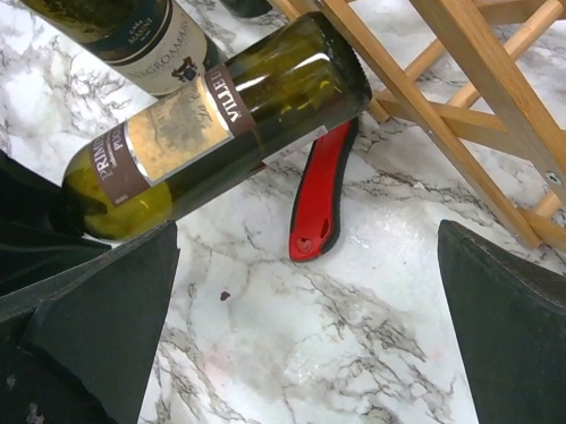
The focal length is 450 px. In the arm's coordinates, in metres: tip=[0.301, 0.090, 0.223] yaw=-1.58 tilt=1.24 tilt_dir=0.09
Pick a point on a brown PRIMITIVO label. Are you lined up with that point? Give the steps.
Brown PRIMITIVO label: pixel (187, 125)
Where the gripper would land, going straight down: (395, 292)
Error right in the image: about -0.097 m
Error up in the image: about 0.087 m
Image right, in the arm's axes = (cos(yaw), sin(yaw)) = (cos(-1.58), sin(-1.58)) = (-0.009, -1.000)
Image up, in the arm's axes = (-sin(yaw), cos(yaw)) = (1.000, -0.009)
Move = error right * image right + error up * image up = -0.097 * (-0.009, -1.000) + 0.087 * (1.000, -0.009) = (0.088, 0.096) m
Goal = tip + move = (0.301, 0.090) + (0.088, 0.096) = (0.389, 0.186) m
Distance to move = sqrt(0.088^2 + 0.096^2) = 0.130 m
Lined up (within 0.02 m)? 0.130 >= 0.02, so no
